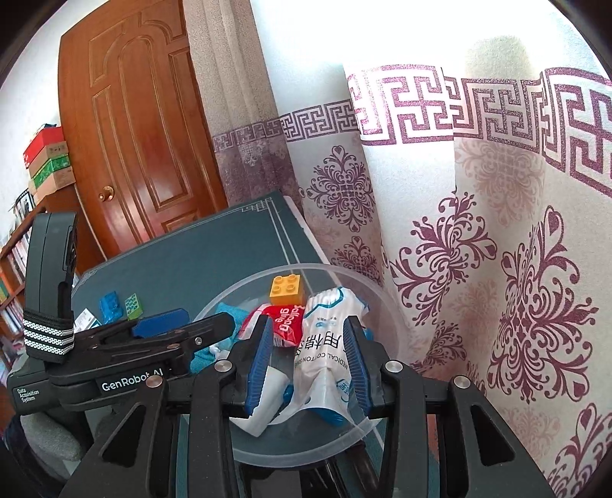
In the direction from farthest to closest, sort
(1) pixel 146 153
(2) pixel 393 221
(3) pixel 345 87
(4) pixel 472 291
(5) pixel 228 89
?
(1) pixel 146 153 → (5) pixel 228 89 → (3) pixel 345 87 → (4) pixel 472 291 → (2) pixel 393 221

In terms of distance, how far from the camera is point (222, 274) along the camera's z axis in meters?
0.374

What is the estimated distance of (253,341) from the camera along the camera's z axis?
0.094 meters

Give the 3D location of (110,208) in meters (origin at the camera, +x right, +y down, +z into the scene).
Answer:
(-0.919, -0.238, 0.797)

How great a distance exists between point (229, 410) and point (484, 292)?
237 millimetres

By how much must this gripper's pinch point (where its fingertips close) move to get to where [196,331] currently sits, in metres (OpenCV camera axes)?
(-0.071, 0.009, 0.003)

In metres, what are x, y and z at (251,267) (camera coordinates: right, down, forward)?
(-0.090, 0.013, 0.374)

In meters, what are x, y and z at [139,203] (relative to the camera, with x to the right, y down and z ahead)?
(-0.758, -0.252, 0.842)

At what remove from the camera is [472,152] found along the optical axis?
137 mm

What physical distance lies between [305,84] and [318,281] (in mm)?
290

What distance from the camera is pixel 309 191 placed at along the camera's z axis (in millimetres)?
396

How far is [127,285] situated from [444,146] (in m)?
0.595

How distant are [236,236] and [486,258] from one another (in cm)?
44.8

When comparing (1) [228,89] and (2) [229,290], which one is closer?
(2) [229,290]

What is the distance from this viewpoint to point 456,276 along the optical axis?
7.99 inches

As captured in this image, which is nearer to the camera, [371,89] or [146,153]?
[371,89]

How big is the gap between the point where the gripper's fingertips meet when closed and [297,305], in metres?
0.120

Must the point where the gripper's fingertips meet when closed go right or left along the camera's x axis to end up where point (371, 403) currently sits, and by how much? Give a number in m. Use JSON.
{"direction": "right", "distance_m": 0.020}

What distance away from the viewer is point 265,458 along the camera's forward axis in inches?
4.54

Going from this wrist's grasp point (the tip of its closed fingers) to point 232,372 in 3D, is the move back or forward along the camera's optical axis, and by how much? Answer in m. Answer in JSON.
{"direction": "back", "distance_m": 0.056}

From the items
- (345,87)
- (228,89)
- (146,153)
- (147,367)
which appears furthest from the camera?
(146,153)

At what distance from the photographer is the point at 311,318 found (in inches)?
6.99

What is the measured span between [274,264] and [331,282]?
121mm

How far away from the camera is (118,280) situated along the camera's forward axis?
0.450 meters

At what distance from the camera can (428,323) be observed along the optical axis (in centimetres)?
18.0

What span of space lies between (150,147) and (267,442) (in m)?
1.074

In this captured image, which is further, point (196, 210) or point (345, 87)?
point (196, 210)
